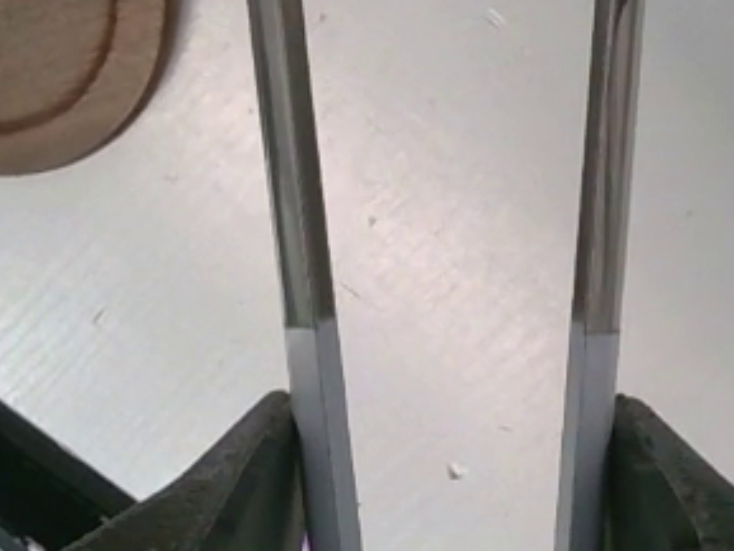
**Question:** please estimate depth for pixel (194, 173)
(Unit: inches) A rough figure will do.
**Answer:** The depth is 10in.

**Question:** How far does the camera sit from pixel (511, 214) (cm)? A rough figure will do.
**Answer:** Somewhere near 24cm.

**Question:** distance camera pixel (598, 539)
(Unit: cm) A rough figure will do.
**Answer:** Depth: 13cm.

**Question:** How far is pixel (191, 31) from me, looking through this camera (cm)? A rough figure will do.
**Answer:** It's roughly 23cm from the lens.

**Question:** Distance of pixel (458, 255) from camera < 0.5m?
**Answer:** yes

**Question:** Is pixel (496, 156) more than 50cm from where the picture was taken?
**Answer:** no

